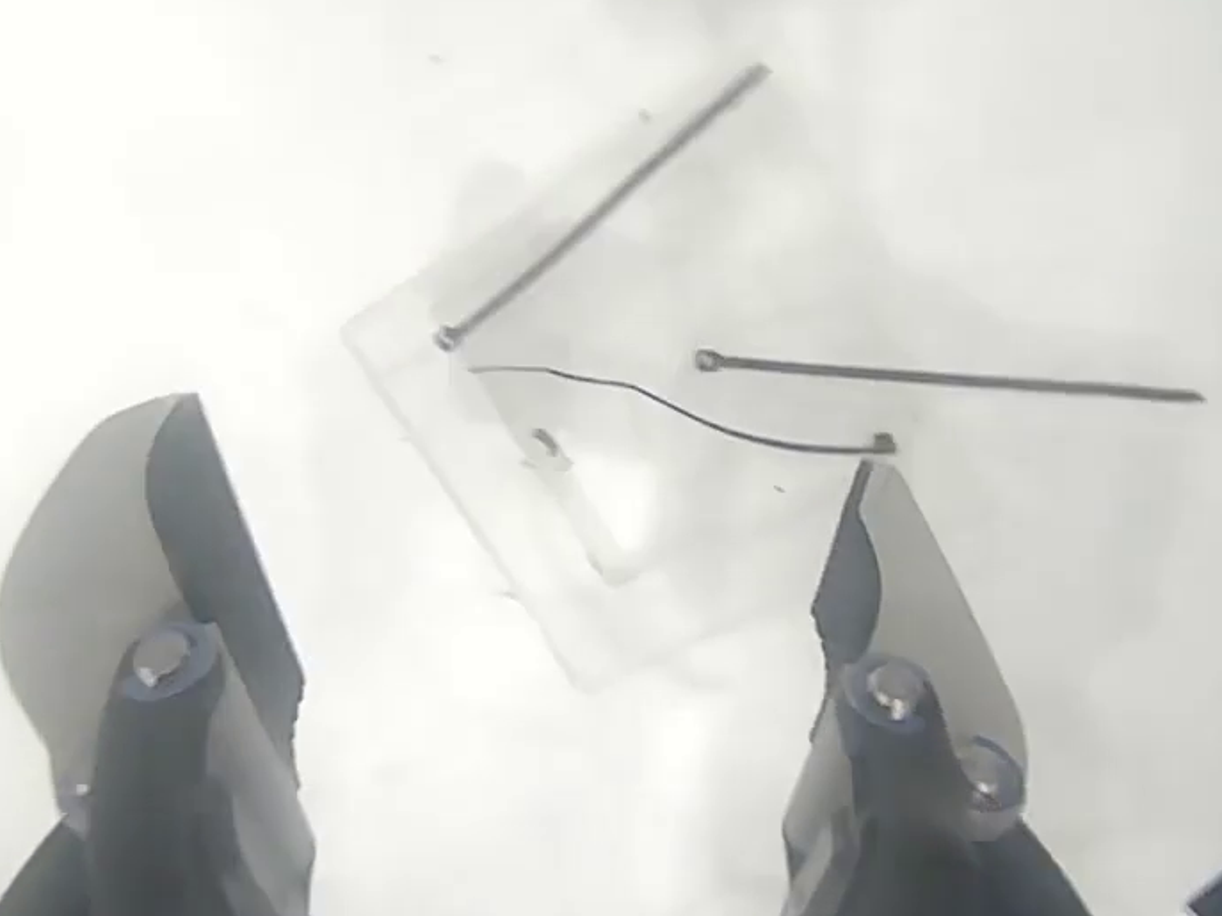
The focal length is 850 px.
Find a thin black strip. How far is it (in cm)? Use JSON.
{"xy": [450, 337], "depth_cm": 20.5}
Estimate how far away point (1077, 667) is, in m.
0.201
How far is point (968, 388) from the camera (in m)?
0.187
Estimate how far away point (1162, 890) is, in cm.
21.3
